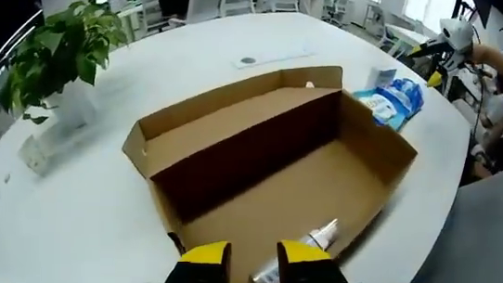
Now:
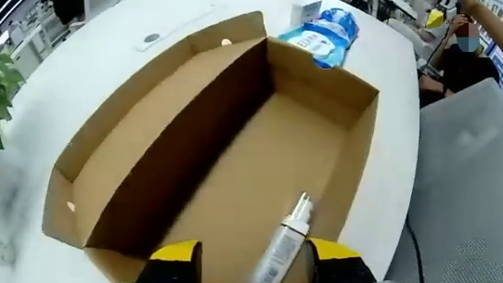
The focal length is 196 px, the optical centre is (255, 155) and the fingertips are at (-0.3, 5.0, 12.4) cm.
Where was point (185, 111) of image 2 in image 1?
[261, 125]
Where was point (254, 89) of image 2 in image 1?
[321, 130]
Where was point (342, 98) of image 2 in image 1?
[386, 154]
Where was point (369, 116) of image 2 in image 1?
[404, 171]
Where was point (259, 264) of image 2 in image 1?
[273, 260]
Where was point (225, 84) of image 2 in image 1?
[299, 118]
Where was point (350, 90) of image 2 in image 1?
[394, 148]
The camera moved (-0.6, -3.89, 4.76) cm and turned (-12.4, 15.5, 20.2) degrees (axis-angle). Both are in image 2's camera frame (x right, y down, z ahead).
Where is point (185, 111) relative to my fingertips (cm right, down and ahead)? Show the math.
In image 1: (261, 125)
Lens distortion: too large to triangulate
Depth ≈ 15.6 cm
Right of the camera ≈ -6.0 cm
Down from the camera ≈ -3.7 cm
Offset = (right, down, depth) - fingertips = (-6.0, -3.7, 15.6) - (-0.3, 5.0, 12.4) = (-5.7, -8.7, 3.2) cm
If I closed now, would that point be between the fingertips? no
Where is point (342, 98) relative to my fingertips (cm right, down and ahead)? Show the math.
In image 1: (386, 154)
Lens distortion: too large to triangulate
Depth ≈ 22.1 cm
Right of the camera ≈ 10.9 cm
Down from the camera ≈ -7.1 cm
Offset = (right, down, depth) - fingertips = (10.9, -7.1, 22.1) - (-0.3, 5.0, 12.4) = (11.2, -12.1, 9.7) cm
If I closed now, would that point be between the fingertips? no
